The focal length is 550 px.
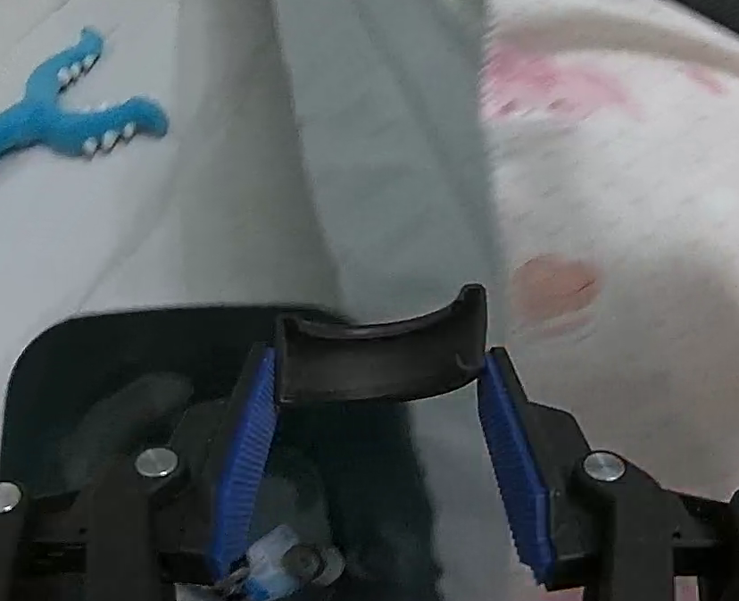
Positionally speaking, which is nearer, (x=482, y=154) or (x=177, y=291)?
(x=482, y=154)

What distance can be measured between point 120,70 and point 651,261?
2.715 feet

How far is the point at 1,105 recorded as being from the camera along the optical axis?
0.68 m

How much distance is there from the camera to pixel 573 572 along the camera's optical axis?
68mm

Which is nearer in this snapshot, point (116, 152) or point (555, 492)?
point (555, 492)

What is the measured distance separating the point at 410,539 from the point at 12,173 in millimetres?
677

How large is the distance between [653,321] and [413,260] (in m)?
0.14

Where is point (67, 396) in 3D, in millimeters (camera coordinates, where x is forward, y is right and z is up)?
(305, -188, -65)

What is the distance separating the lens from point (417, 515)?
0.923 feet

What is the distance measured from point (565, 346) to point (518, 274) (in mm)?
32

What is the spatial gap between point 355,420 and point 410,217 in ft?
0.56

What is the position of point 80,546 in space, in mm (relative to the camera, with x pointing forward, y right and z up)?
(67, -42, -37)

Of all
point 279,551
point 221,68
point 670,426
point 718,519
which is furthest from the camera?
point 221,68

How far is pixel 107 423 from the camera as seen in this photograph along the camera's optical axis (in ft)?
1.22

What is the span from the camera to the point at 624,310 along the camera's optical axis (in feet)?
0.55

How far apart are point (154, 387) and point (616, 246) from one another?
313 millimetres

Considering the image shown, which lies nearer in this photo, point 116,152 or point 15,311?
point 15,311

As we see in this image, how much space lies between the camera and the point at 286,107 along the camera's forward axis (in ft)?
2.48

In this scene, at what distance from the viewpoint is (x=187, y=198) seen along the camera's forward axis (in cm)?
65.9

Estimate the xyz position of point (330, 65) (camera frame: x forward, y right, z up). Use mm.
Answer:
(379, -29, 172)

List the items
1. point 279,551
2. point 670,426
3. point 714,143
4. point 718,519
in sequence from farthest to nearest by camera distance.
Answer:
point 279,551, point 714,143, point 670,426, point 718,519

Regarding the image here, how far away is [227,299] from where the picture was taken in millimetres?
606

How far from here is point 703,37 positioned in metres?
0.21
